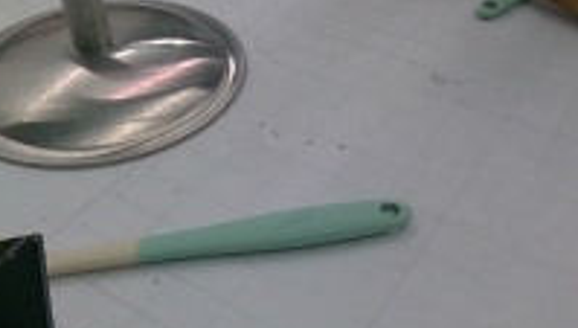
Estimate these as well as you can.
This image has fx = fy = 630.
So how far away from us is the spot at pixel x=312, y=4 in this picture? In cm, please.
38.5 centimeters
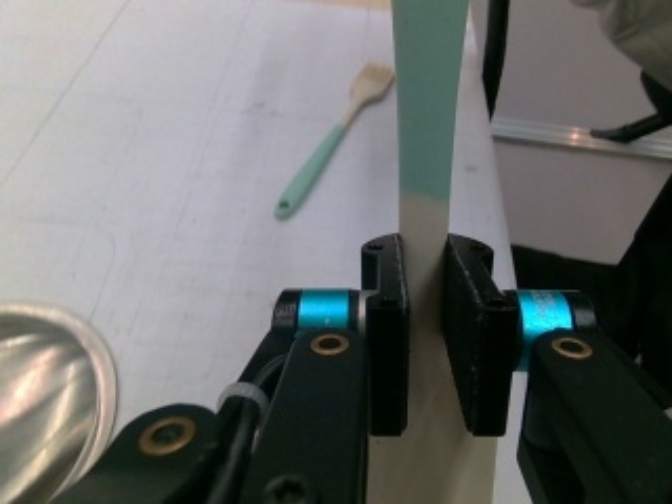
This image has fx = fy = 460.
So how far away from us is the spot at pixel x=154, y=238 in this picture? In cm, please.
32.7 centimeters
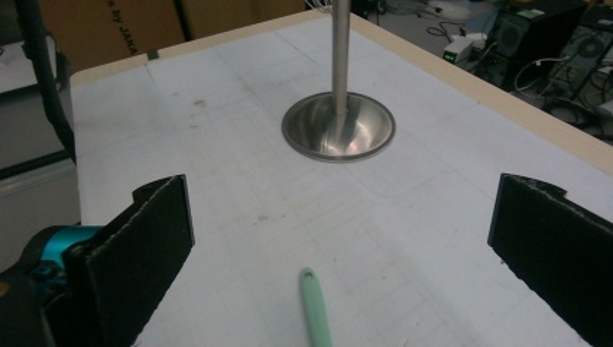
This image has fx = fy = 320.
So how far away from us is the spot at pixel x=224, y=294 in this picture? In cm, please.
26.3 centimeters
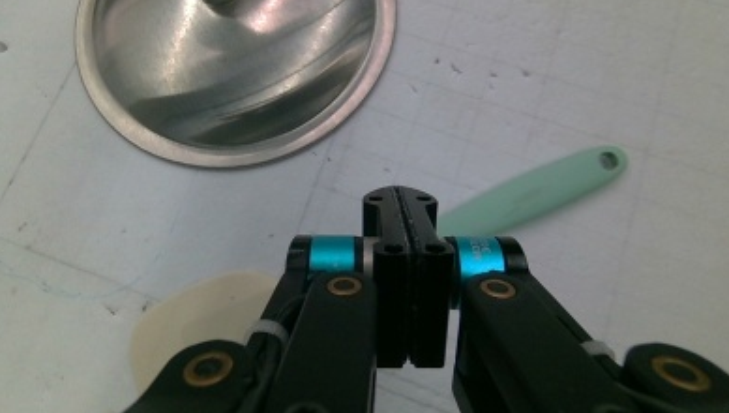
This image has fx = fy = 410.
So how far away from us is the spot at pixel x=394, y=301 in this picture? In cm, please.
7.4 centimeters
